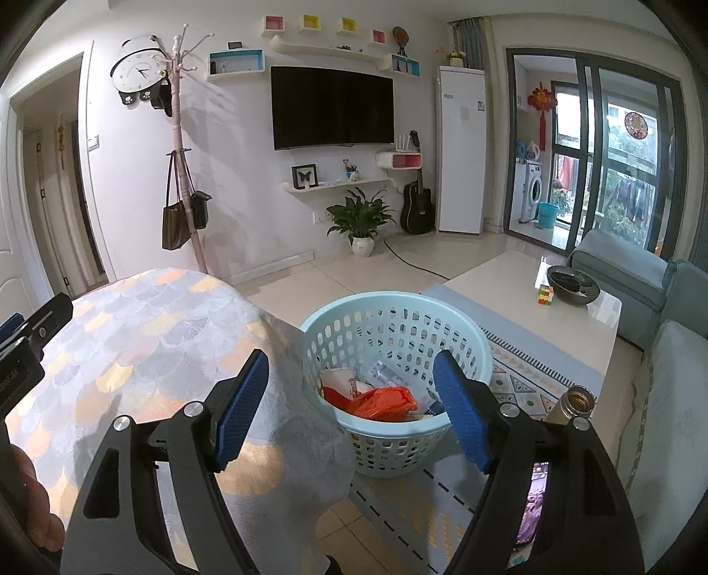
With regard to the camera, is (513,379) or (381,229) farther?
(381,229)

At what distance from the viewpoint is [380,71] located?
1782 mm

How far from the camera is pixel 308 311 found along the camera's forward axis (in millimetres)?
1577

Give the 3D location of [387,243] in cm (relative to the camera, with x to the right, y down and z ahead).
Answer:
(30.7, -39.9, 242.8)

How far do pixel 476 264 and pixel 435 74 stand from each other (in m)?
2.004

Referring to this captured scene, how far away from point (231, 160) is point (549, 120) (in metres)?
4.126

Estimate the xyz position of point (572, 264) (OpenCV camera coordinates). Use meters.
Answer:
(1.345, -0.138, 1.268)

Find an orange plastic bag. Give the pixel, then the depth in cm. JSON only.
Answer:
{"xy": [381, 400], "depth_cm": 33.9}

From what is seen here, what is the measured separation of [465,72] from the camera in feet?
5.770

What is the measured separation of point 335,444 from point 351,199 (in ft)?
6.703

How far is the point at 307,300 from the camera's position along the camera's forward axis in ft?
5.485

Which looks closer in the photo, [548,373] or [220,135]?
[548,373]

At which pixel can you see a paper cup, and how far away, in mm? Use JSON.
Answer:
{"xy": [339, 381], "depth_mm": 431}

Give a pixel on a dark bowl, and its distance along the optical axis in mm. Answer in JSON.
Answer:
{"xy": [573, 285], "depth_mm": 846}

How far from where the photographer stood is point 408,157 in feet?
7.194

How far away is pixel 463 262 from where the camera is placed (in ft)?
6.812

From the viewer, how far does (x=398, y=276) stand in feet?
6.232

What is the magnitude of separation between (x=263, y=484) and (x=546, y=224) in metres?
4.150

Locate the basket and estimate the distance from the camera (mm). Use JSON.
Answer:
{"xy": [390, 319], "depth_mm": 472}

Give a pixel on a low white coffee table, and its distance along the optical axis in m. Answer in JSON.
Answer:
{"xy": [509, 283], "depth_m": 0.978}

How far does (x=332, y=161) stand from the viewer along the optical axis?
1.957 m

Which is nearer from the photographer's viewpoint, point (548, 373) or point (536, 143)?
point (548, 373)

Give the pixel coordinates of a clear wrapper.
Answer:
[387,376]
